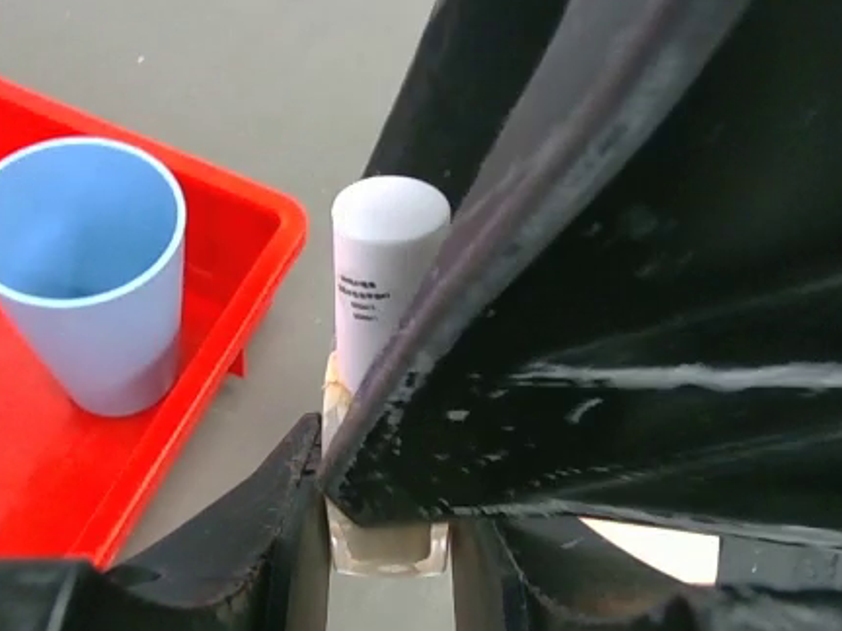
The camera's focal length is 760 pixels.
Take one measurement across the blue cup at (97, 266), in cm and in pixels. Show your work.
Actual size ≈ 8.4 cm
Opposite edges: (18, 328), (184, 199)
Size in pixels = √((184 − 18)² + (328 − 199)²) = 210 px
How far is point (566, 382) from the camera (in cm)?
6.6
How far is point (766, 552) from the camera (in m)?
0.409
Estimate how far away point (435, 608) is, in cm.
37.6
